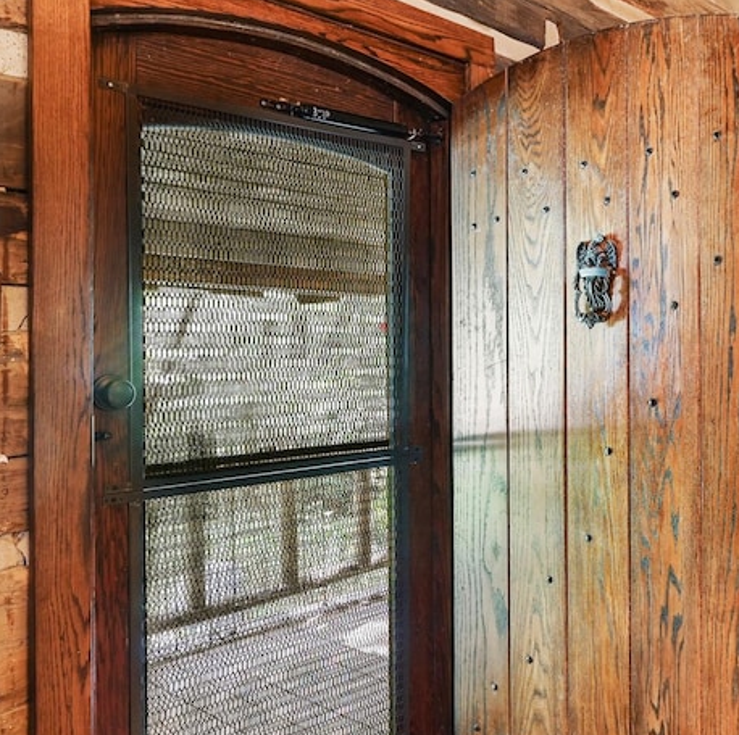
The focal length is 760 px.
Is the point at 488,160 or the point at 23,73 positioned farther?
the point at 488,160

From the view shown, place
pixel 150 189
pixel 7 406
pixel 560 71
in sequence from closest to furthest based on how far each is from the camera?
pixel 7 406, pixel 150 189, pixel 560 71

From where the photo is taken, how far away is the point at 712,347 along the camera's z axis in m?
1.57

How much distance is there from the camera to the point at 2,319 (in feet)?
4.12

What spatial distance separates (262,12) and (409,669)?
1580 millimetres

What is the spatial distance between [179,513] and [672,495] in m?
1.03

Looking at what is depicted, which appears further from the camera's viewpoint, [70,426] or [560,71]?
[560,71]

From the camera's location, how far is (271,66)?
66.9 inches

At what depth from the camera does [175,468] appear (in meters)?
1.51

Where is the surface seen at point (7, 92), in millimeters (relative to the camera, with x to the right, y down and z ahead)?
(-600, -454, 1273)

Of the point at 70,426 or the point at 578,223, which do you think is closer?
the point at 70,426

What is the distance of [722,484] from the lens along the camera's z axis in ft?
5.10

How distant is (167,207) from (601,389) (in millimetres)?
1008

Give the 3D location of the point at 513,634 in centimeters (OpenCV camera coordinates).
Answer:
(35, 66, 183)

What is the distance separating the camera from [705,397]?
5.16 ft

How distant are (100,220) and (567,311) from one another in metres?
1.02

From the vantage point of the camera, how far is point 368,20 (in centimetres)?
177

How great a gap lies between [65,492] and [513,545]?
1.06 m

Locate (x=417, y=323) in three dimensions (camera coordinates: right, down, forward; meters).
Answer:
(0.12, -0.11, 1.97)

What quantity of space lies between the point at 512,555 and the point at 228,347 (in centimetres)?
86

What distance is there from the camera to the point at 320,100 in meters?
1.78

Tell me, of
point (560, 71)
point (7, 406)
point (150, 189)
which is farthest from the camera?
point (560, 71)

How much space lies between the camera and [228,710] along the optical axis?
1.57m
